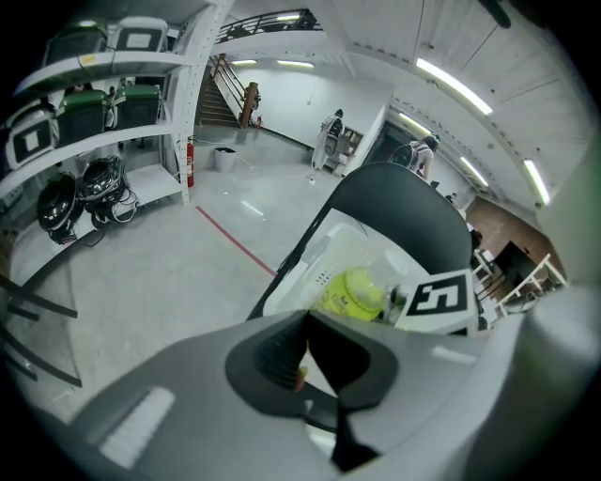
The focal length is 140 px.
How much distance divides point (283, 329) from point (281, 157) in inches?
123.33

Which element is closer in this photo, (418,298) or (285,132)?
(418,298)

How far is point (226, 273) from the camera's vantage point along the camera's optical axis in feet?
2.354

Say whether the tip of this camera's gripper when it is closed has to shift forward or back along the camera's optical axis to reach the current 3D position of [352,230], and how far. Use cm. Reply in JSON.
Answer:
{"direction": "forward", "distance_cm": 17.5}

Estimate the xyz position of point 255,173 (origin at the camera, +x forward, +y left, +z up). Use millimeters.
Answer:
(1781, 676, 912)

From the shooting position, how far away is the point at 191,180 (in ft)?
3.473

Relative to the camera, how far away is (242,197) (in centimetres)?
127.7

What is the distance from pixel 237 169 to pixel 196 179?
60.4 centimetres

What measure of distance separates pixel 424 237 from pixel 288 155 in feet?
10.483

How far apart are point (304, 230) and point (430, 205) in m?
1.053

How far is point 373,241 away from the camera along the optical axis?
27.6cm

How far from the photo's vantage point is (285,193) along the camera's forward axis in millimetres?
1682

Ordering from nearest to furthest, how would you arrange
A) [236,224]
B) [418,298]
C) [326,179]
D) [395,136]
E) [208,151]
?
[418,298], [236,224], [208,151], [326,179], [395,136]

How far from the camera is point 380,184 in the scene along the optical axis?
30.7 cm

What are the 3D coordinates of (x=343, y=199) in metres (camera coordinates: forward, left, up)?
(0.332, -0.093, 0.098)

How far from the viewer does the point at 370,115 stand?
266.0cm

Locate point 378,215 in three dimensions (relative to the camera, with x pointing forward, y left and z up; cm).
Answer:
(32.2, -18.1, 5.9)

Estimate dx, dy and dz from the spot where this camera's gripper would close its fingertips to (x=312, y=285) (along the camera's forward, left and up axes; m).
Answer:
(0.272, -0.012, -0.073)

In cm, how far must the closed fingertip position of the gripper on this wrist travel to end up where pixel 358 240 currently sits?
21.3

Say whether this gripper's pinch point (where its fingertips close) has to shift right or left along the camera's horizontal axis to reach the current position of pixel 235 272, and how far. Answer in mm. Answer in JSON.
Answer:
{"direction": "left", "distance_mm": 404}

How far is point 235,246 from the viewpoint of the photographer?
2.835 ft

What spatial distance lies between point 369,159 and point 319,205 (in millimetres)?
4935

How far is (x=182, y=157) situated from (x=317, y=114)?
156.71 inches

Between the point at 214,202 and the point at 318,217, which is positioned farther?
the point at 214,202

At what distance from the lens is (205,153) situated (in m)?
1.261

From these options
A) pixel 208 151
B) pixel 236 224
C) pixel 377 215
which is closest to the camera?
pixel 377 215

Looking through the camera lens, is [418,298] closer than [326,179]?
Yes
